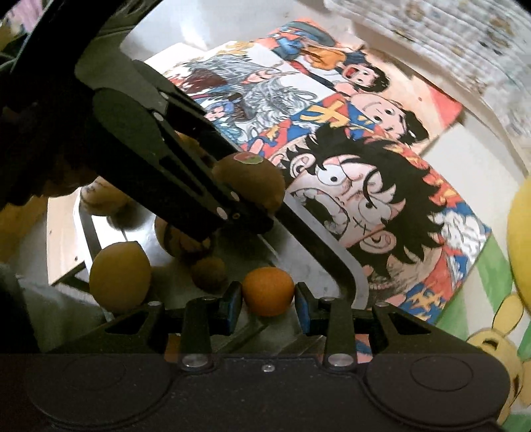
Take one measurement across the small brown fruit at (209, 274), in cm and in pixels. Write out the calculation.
True span ≈ 2.9 cm
Edges: (192, 281), (226, 269)
Apparent span = sqrt((226 - 192)^2 + (281 - 269)^2) = 36 px
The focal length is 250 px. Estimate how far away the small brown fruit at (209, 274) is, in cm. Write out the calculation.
Depth = focal length * true span / apparent span = 250 * 2.9 / 36 = 20.1 cm
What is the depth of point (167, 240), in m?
0.187
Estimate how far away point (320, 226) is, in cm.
20.9
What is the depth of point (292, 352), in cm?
17.0
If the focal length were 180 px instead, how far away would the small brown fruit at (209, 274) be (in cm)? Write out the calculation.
Depth = focal length * true span / apparent span = 180 * 2.9 / 36 = 14.5 cm
